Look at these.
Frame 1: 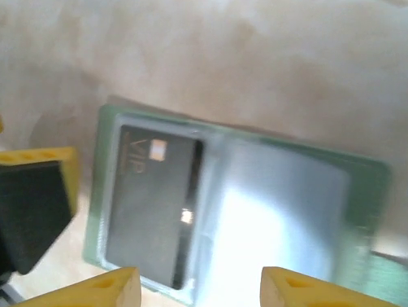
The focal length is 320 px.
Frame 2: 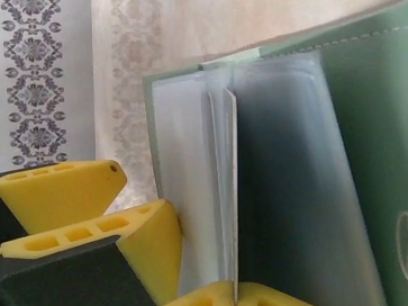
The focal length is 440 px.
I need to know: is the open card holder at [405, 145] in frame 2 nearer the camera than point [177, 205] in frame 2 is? yes
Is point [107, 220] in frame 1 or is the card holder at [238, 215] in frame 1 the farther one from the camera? point [107, 220] in frame 1
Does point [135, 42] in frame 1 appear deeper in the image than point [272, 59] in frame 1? yes
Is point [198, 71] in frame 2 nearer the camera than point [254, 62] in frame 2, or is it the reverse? point [254, 62] in frame 2
